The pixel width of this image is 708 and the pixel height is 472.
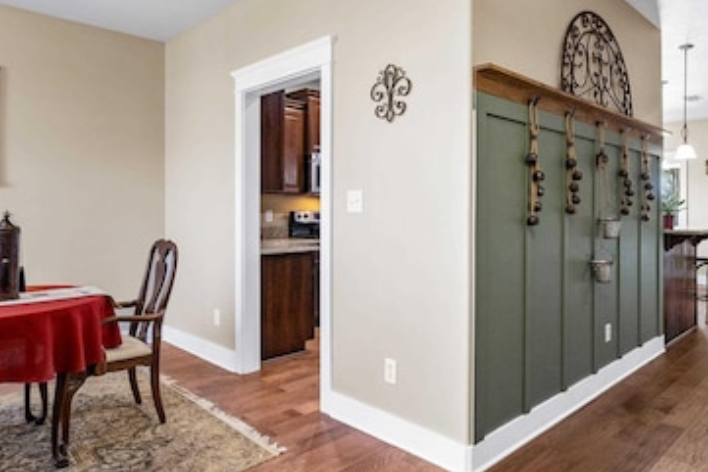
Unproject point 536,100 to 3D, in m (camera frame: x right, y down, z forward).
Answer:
(0.94, -0.70, 2.55)

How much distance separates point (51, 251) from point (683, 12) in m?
5.27

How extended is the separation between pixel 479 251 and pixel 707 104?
6.60 metres

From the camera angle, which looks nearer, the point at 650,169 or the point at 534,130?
the point at 534,130

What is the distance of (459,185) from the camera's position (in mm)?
2298

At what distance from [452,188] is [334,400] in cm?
145

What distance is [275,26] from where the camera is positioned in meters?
3.43

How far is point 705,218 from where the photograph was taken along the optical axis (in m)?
7.98

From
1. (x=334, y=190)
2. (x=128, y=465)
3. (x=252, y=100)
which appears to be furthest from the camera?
(x=252, y=100)

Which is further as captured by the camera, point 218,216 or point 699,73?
point 699,73

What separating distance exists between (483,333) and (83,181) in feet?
11.7

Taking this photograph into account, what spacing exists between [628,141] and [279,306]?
9.42ft

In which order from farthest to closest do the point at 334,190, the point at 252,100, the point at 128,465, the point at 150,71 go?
the point at 150,71 > the point at 252,100 > the point at 334,190 > the point at 128,465

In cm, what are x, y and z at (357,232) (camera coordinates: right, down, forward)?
(3, -3, 287)

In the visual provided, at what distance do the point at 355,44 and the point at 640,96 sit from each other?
2377 millimetres

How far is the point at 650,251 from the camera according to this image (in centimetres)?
390

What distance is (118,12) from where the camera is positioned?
13.2ft

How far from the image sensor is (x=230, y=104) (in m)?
3.94

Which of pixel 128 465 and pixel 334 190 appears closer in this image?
pixel 128 465

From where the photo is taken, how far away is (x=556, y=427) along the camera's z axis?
2.77m

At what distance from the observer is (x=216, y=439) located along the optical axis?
8.99 ft

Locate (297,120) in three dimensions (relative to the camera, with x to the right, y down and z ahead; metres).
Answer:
(-0.49, -1.05, 4.63)

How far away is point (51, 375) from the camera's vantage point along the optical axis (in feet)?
7.48
